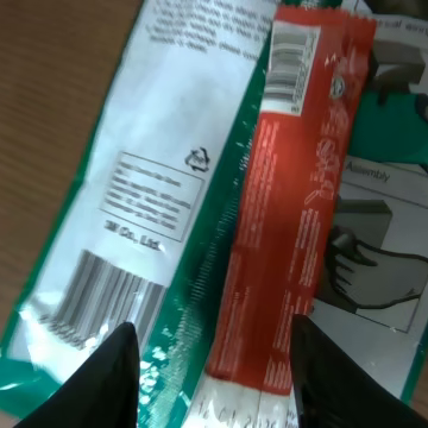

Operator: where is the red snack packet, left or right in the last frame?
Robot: Right.
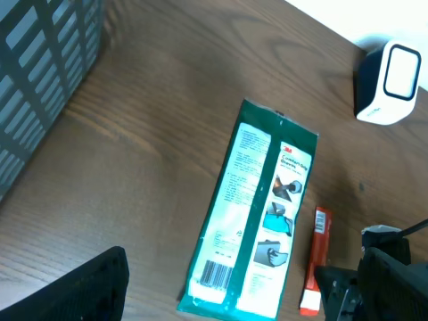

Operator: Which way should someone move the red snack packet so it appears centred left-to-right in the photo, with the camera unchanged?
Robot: Left.
